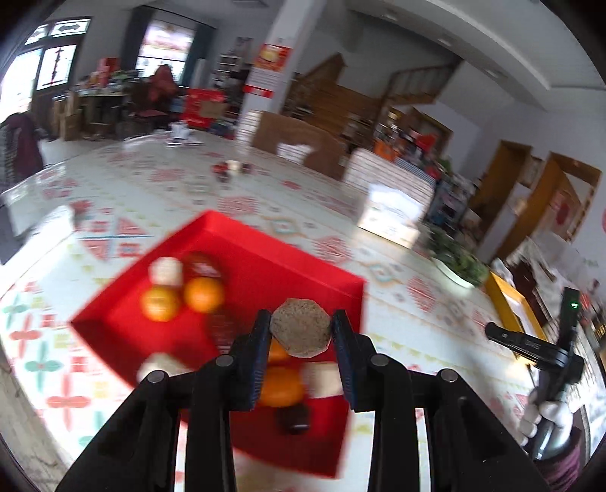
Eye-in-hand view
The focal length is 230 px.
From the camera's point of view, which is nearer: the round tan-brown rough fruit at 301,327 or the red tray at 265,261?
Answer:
The round tan-brown rough fruit, I think.
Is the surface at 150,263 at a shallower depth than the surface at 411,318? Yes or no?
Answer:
yes
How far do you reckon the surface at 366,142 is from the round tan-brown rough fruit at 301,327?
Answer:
Estimated: 301.6 cm.
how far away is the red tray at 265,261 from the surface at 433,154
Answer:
It comes to 331.9 cm.
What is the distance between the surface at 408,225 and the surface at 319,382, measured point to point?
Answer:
~42.6 cm
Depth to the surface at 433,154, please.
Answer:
266.0 cm, roughly.
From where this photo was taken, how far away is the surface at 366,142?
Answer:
Roughly 262.1 cm from the viewpoint.
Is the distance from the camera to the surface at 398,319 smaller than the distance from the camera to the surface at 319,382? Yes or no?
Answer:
no
